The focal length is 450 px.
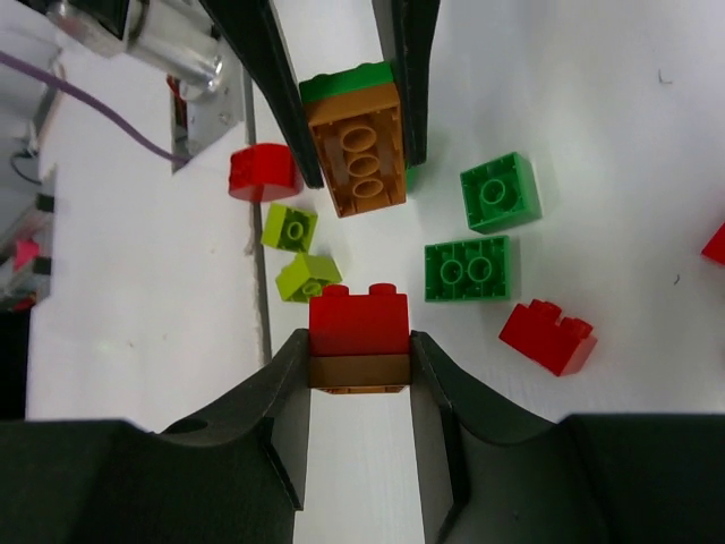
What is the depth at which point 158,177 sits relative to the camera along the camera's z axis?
0.50m

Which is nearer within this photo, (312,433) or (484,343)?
(484,343)

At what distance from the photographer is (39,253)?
735mm

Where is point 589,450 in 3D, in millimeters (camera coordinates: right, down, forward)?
(18, 14, 36)

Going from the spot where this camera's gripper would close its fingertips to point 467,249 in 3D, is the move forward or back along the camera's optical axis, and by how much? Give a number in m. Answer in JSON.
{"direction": "forward", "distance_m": 0.091}

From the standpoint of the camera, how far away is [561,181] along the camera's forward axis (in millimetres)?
225

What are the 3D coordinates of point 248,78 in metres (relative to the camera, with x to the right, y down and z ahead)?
(-0.115, -0.187, 0.417)

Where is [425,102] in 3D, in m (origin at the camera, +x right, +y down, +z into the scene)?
(0.018, -0.057, 0.144)

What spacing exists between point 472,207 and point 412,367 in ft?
0.41

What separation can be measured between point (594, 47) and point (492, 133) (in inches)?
2.49

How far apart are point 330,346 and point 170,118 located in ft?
1.52

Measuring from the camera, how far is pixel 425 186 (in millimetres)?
278

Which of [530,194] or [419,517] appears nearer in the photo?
[530,194]

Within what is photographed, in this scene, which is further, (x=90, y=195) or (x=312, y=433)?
(x=90, y=195)

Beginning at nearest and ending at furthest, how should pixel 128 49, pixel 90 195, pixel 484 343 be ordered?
1. pixel 484 343
2. pixel 128 49
3. pixel 90 195

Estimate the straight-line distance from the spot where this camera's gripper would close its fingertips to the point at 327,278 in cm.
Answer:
15.9

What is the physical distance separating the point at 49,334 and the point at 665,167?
80.7 cm

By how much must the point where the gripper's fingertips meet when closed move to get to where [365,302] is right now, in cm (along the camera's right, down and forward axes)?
(0.1, -1.4, -0.6)

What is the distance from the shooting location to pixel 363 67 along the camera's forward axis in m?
0.15

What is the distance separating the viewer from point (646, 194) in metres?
0.20

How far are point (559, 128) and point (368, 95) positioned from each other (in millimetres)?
131

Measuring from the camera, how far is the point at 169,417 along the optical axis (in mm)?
428

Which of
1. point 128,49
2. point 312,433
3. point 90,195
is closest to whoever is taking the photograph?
point 312,433

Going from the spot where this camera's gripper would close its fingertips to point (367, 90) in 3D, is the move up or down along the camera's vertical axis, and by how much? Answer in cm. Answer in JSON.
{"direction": "up", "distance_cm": 8.3}

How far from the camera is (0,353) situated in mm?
842

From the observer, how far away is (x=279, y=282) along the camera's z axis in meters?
0.31

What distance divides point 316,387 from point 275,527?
0.187ft
